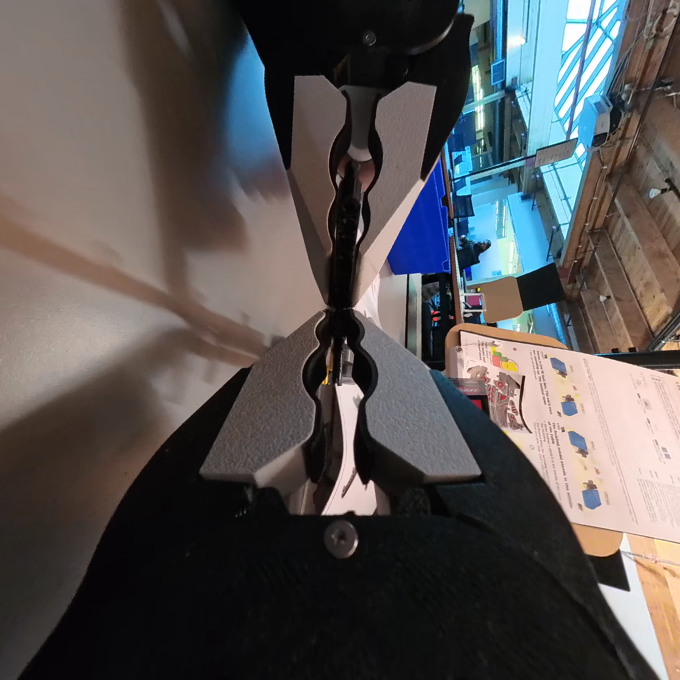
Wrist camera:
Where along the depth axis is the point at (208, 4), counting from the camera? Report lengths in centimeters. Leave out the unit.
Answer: 17.9
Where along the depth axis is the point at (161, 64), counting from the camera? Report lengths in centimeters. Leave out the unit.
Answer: 14.6
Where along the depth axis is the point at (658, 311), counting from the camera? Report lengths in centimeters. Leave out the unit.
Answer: 423.8
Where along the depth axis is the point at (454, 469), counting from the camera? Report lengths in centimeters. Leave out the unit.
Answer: 6.5
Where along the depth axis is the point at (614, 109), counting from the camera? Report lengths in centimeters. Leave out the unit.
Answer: 395.1
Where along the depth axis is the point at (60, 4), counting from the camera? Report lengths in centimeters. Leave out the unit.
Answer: 10.9
